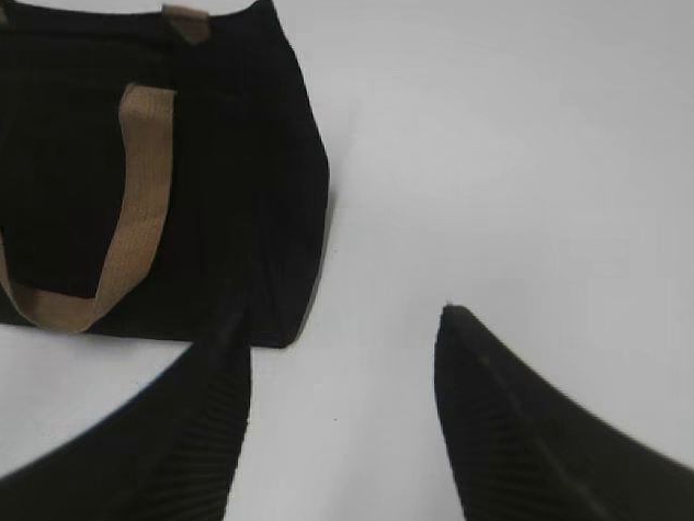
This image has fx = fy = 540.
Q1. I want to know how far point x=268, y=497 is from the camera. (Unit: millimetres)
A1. 291

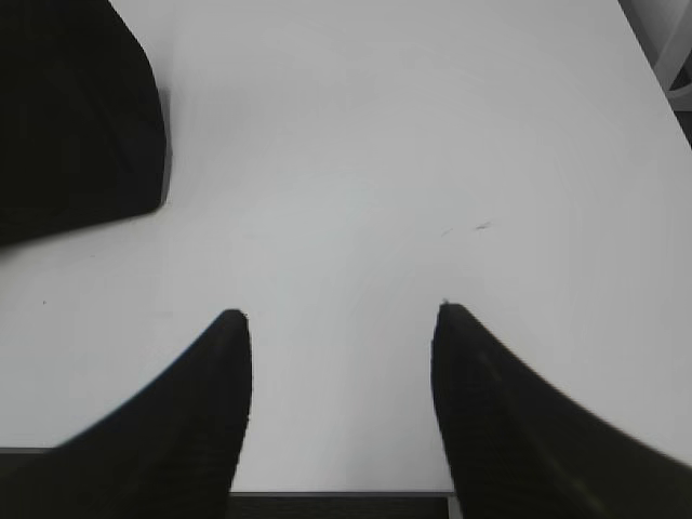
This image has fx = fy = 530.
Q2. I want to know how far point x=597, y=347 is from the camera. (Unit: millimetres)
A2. 318

